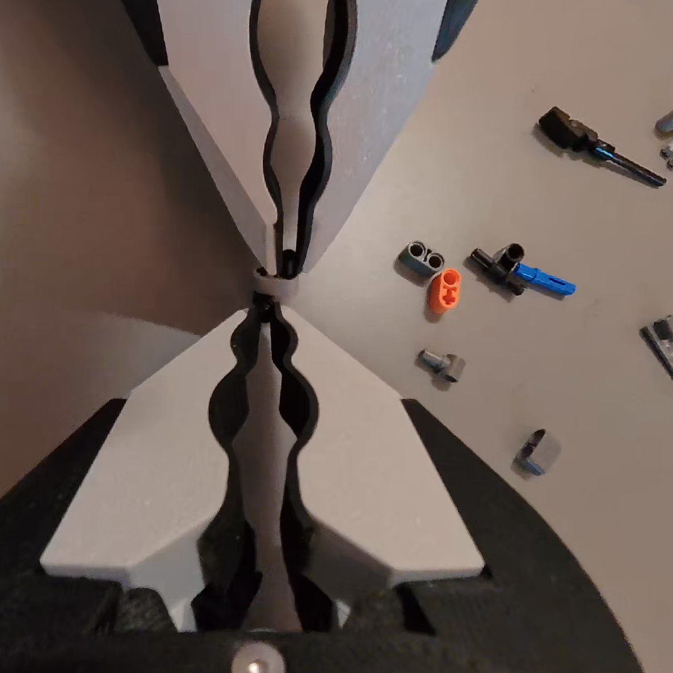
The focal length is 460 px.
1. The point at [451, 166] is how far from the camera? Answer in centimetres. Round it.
20 cm
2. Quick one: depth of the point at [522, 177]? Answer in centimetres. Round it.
21 cm
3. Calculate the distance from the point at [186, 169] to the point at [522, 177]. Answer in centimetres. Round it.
14 cm
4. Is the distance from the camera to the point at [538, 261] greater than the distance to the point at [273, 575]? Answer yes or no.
yes
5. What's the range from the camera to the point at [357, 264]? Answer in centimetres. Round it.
18 cm
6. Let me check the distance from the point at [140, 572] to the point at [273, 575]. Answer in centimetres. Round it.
10 cm
